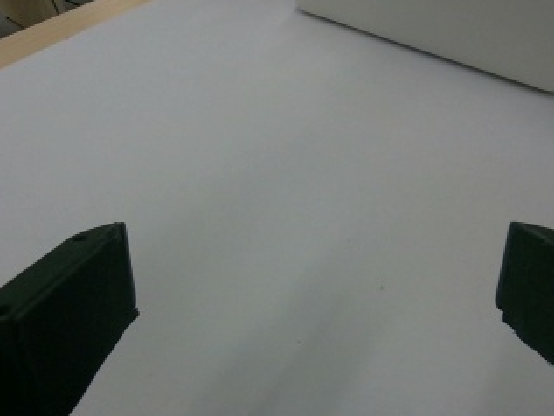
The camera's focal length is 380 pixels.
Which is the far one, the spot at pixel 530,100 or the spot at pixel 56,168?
The spot at pixel 530,100.

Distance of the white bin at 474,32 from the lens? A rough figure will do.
~0.30 m.

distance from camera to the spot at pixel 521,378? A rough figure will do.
~0.17 m.

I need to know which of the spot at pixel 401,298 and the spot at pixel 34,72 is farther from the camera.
The spot at pixel 34,72.

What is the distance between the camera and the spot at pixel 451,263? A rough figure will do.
~0.21 m.

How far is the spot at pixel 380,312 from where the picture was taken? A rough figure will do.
~0.19 m.

